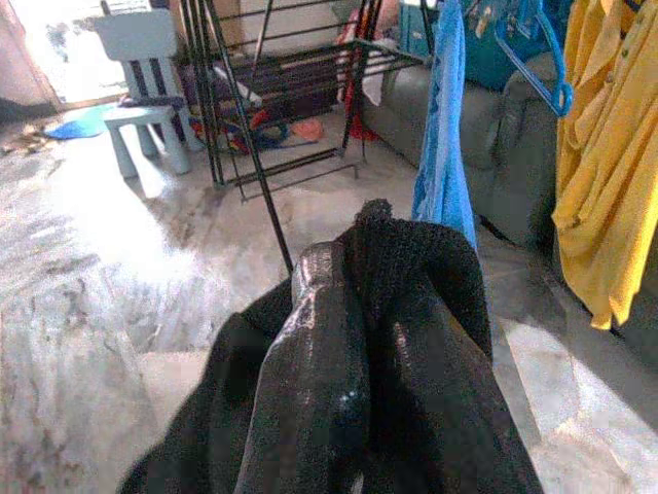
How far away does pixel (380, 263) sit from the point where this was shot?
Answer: about 6.7 cm
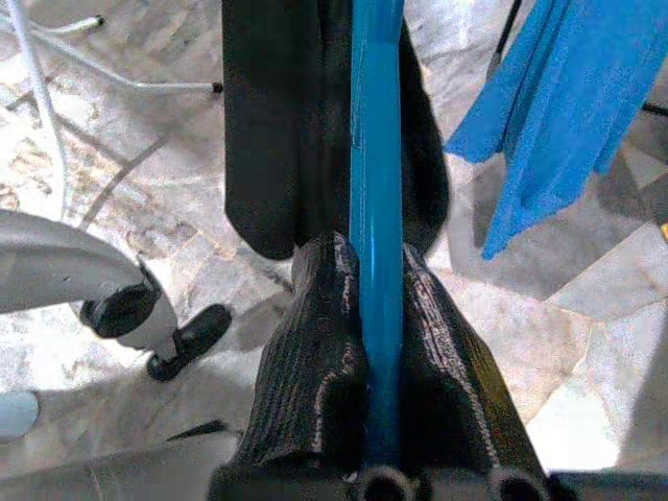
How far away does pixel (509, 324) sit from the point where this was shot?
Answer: about 81.6 cm
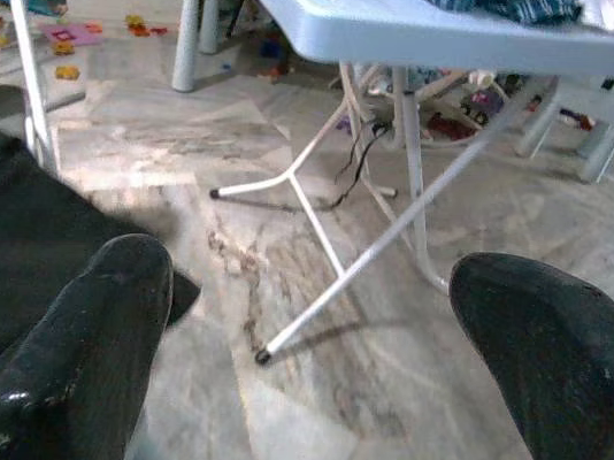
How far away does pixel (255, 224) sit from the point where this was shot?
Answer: about 129.6 cm
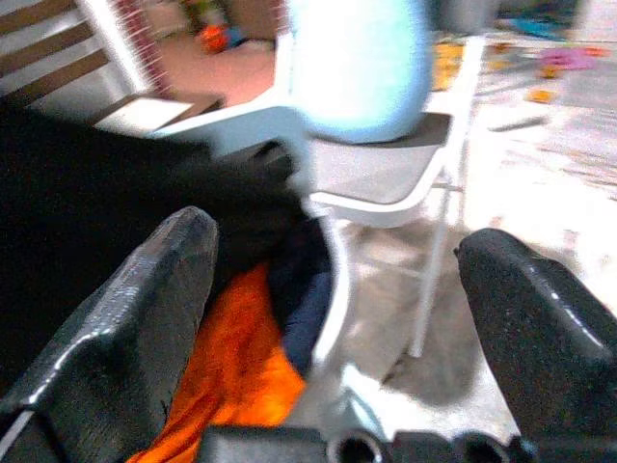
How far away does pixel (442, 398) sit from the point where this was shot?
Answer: about 80.0 cm
